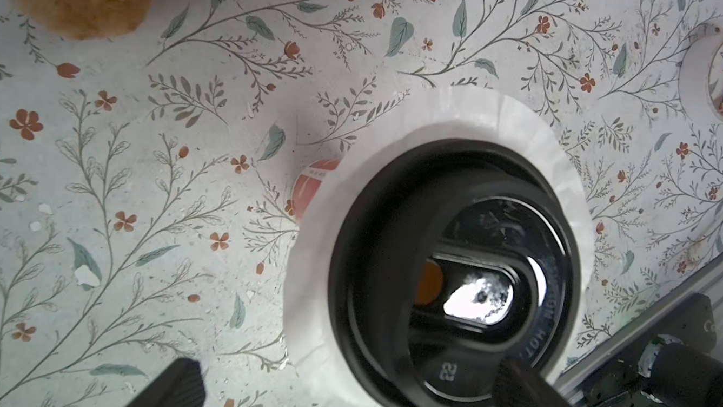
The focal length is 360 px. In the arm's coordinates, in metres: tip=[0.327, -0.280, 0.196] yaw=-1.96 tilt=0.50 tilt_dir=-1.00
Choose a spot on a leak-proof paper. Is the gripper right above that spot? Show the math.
Leak-proof paper: at (312, 298)
Going straight down, the gripper lands at: (338, 338)
Error right in the picture ≈ -0.007 m
Error up in the picture ≈ 0.012 m
Picture right, in the arm's axes = (cos(yaw), sin(yaw)) = (cos(-1.96), sin(-1.96)) = (-0.379, -0.925)
Picture up, in the arm's axes = (-sin(yaw), cos(yaw)) = (0.925, -0.379)
Move = error right * picture right + error up * picture up = -0.007 * (-0.379, -0.925) + 0.012 * (0.925, -0.379) = (0.014, 0.002) m
Target = tip + move = (0.327, -0.280) + (0.014, 0.002) = (0.341, -0.278) m
Distance to move = sqrt(0.014^2 + 0.002^2) = 0.014 m
Lined up (within 0.02 m)? 0.014 < 0.02, so yes
